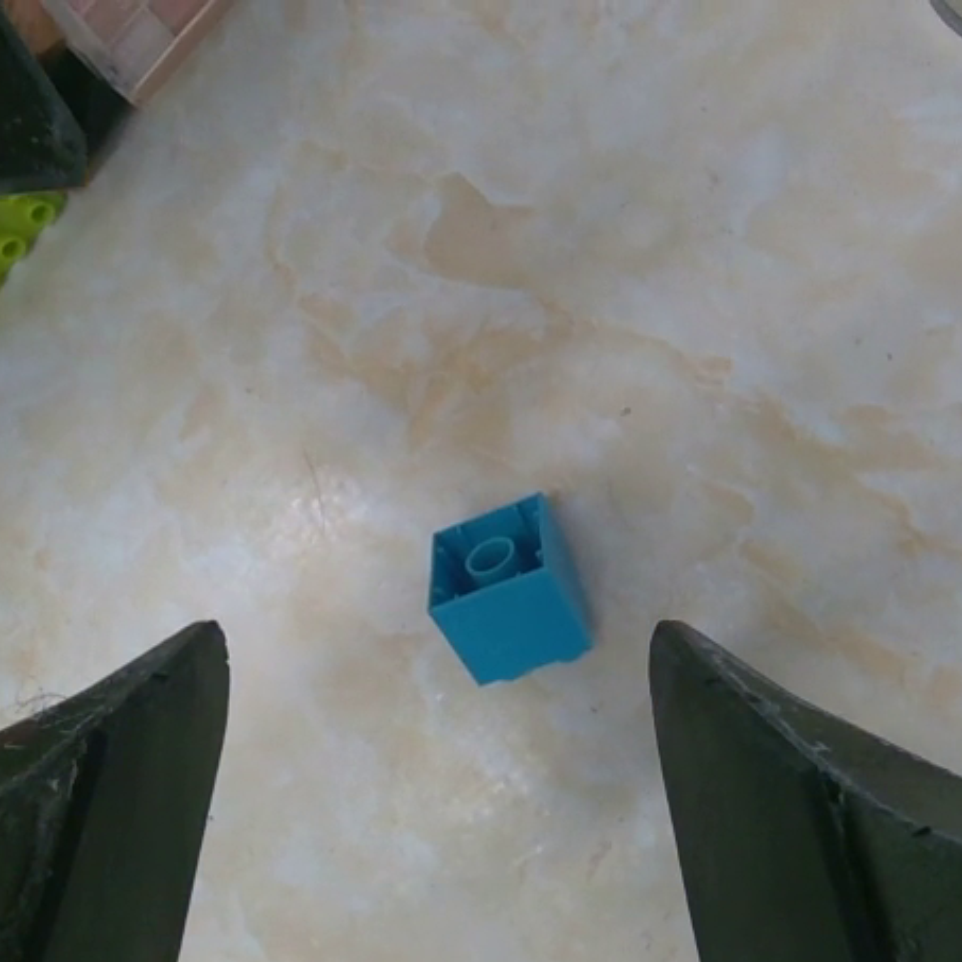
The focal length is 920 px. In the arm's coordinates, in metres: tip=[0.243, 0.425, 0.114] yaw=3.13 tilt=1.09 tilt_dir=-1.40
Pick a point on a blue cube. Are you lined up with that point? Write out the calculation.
Blue cube: pixel (504, 599)
Spot straight below the gripper: (553, 659)
Offset right in the image ≈ -0.008 m
Offset up in the image ≈ 0.014 m
Image right, in the arm's axes = (cos(yaw), sin(yaw)) = (cos(3.13), sin(3.13)) = (-1.000, 0.012)
Image up, in the arm's axes = (-sin(yaw), cos(yaw)) = (-0.012, -1.000)
Move = offset right · image right + offset up · image up = -0.008 · (-1.000, 0.012) + 0.014 · (-0.012, -1.000) = (0.008, -0.014) m
Target = tip + move = (0.243, 0.425) + (0.008, -0.014) = (0.251, 0.411) m
Distance to move = √(0.008² + (-0.014)²) = 0.016 m
Lined up (within 0.02 m)? 0.016 < 0.02, so yes
